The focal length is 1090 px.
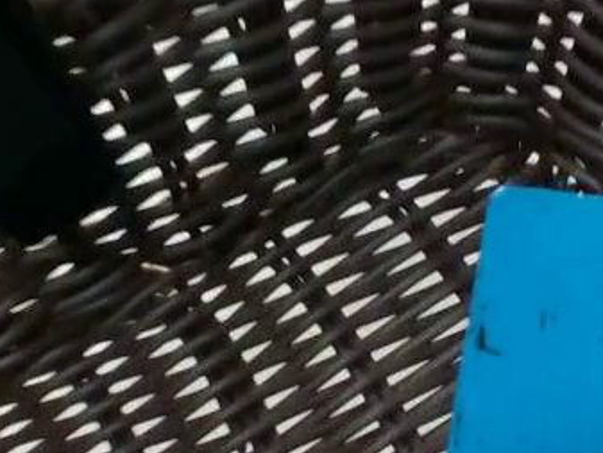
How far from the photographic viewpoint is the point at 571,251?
4.53 inches

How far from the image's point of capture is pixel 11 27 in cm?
16.1

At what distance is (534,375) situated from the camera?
0.356ft

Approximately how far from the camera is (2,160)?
0.551ft

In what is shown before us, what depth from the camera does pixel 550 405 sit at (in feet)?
0.350

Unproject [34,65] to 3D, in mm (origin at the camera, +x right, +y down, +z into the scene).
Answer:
(-40, -24, 164)

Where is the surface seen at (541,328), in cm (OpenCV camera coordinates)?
(2.4, 1.0, 11.1)

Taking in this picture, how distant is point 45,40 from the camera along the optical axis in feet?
0.547

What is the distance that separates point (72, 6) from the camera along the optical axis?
17.9cm

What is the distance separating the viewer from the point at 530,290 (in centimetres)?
11.3

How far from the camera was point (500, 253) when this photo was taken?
116 millimetres
